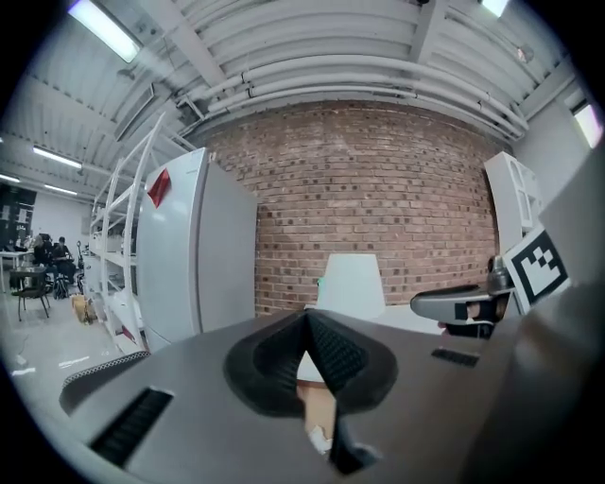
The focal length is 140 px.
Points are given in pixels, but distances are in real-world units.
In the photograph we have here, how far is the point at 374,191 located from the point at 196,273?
113.7 centimetres

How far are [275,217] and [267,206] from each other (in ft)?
0.37

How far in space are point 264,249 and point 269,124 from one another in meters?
1.17

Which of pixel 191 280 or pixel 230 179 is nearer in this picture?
pixel 191 280

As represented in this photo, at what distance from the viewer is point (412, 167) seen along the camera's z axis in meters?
0.89

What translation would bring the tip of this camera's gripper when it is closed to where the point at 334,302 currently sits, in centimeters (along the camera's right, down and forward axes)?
(7.7, 12.1, 26.9)

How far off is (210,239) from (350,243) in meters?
0.81

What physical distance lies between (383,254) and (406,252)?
171mm

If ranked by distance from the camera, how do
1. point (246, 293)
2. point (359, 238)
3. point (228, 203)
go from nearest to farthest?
1. point (228, 203)
2. point (246, 293)
3. point (359, 238)

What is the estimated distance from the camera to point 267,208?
1041 millimetres

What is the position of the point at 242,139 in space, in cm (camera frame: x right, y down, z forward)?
(-59.5, -97.8, 114.8)

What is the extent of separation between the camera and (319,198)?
38.84 inches

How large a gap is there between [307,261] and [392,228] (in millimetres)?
632

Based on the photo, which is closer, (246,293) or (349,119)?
(246,293)

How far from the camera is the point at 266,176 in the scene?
3.500ft

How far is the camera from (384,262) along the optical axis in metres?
0.88

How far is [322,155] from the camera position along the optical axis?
1010 millimetres

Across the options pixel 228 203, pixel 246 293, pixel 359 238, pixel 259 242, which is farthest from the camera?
pixel 259 242

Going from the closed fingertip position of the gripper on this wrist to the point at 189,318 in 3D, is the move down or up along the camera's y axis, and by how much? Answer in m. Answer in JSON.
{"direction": "down", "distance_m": 0.241}

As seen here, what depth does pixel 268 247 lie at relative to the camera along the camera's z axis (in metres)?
1.01

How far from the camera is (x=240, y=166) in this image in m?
1.12

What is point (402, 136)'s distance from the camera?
0.92 m

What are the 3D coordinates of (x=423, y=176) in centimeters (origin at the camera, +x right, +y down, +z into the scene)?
(94.3, -50.6, 87.2)

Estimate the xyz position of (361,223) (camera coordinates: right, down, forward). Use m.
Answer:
(0.391, -0.115, 0.928)

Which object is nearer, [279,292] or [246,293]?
[246,293]

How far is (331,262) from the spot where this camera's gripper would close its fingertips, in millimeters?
326

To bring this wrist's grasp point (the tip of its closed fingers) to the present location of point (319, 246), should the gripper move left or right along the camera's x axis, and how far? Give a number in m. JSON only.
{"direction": "right", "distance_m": 0.094}
